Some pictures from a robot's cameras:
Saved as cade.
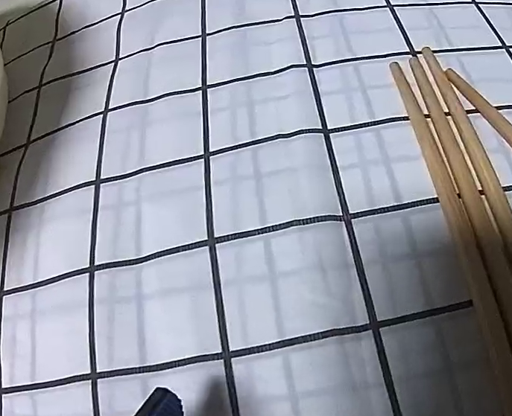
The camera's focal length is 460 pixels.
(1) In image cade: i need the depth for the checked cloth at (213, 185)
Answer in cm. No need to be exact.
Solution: 17
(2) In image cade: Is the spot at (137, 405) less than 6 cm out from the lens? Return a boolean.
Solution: False
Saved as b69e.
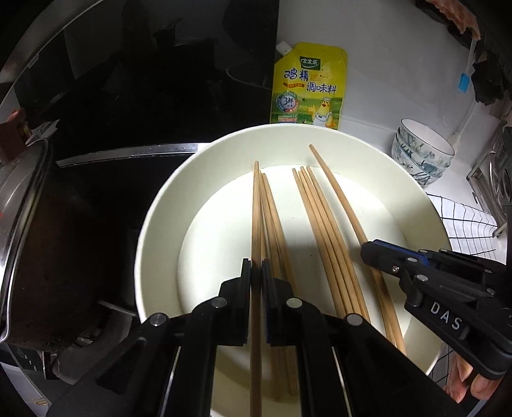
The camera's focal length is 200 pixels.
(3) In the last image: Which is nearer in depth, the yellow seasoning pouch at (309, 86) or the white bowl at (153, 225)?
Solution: white bowl
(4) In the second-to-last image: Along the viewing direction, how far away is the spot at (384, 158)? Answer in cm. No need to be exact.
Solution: 16
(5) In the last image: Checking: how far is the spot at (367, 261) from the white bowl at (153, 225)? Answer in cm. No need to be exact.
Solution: 17
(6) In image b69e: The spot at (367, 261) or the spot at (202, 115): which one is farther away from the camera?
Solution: spot at (202, 115)
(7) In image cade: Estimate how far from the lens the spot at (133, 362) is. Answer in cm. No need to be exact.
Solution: 14
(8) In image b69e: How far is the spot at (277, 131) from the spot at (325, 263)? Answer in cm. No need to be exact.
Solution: 15
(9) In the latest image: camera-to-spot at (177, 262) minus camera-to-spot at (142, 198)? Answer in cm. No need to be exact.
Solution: -6
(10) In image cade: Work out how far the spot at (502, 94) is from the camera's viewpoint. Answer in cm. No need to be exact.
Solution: 17
